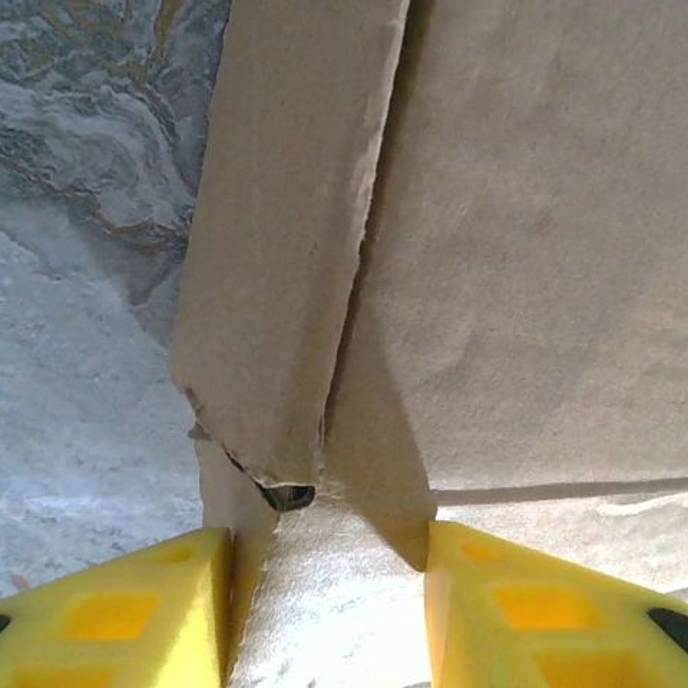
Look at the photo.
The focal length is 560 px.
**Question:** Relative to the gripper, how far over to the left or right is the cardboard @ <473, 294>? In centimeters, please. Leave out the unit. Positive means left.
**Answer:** -2.3

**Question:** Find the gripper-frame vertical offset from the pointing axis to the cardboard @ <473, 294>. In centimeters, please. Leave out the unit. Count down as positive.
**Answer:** -4.2

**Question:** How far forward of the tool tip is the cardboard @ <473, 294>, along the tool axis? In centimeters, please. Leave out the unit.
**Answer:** 1.1

